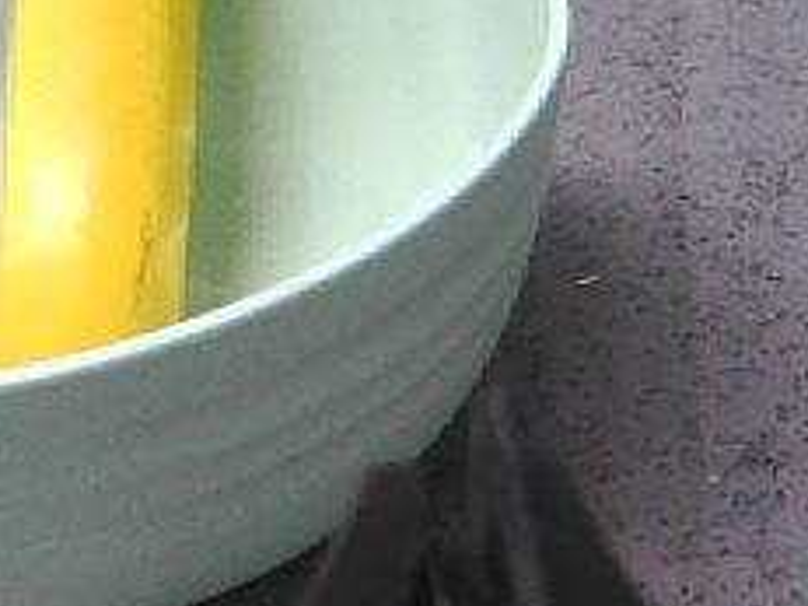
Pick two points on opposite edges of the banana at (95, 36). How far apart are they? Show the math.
Actual size ≈ 3.8 cm
Edges: (12, 29), (197, 46)
Size in pixels = √((197 - 12)² + (46 - 29)²) = 186 px
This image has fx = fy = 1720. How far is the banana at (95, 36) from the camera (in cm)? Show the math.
Distance from the camera = focal length × actual size / size in pixels = 1720 × 3.8 / 186 = 35.1 cm
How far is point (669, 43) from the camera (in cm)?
50.1
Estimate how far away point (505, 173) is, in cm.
27.5
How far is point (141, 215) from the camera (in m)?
0.344
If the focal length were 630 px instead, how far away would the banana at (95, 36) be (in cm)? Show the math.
Distance from the camera = focal length × actual size / size in pixels = 630 × 3.8 / 186 = 12.9 cm
